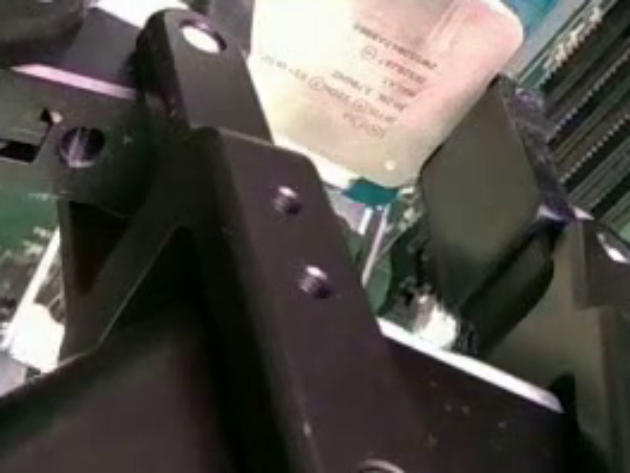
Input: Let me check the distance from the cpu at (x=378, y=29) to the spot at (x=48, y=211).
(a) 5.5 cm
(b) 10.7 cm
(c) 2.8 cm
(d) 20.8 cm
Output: (b)
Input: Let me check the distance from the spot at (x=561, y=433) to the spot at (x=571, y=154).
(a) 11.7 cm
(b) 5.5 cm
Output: (a)
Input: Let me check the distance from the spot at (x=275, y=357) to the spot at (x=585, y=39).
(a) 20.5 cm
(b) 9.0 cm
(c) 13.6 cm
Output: (c)
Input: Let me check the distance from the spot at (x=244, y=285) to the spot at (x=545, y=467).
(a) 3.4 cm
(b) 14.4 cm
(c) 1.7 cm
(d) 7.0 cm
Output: (a)
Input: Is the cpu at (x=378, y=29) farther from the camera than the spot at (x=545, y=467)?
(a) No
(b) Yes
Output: (b)
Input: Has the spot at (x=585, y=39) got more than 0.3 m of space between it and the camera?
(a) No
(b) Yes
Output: (a)
